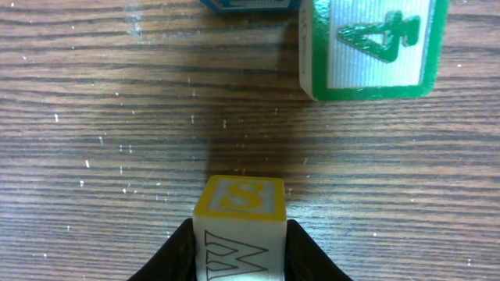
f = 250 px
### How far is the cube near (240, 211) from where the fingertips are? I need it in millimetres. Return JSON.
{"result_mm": 18}

